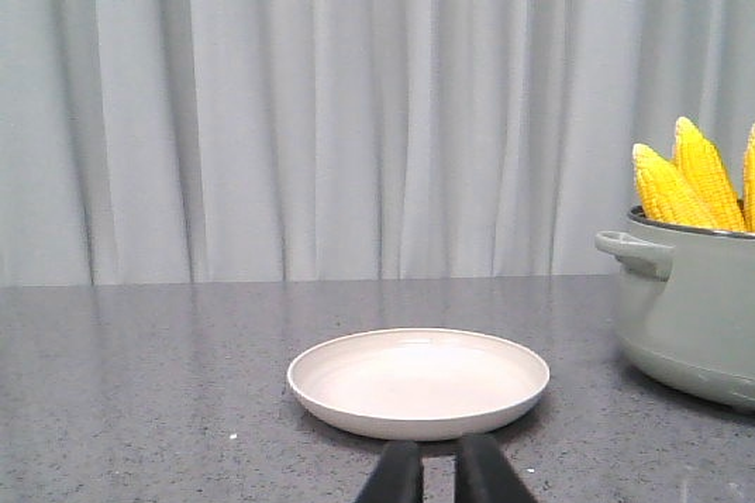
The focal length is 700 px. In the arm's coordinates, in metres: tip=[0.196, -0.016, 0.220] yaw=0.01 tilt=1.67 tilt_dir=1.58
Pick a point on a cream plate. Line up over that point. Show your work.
Cream plate: at (419, 382)
Spot straight below the gripper: below the image
Gap right in the image ≈ -0.002 m
Gap up in the image ≈ 0.419 m
Image right, in the arm's axes = (cos(yaw), sin(yaw)) = (cos(0.01), sin(0.01)) = (1.000, 0.010)
Image up, in the arm's axes = (-sin(yaw), cos(yaw)) = (-0.010, 1.000)
Move = gap right × image right + gap up × image up = -0.002 × (1.000, 0.010) + 0.419 × (-0.010, 1.000) = (-0.006, 0.419) m
New position = tip + move = (0.196, -0.016) + (-0.006, 0.419) = (0.190, 0.403) m
Distance to move = √((-0.006)² + 0.419²) = 0.419 m
Lined up before the move (within 0.02 m)? 0.419 ≥ 0.02, so no
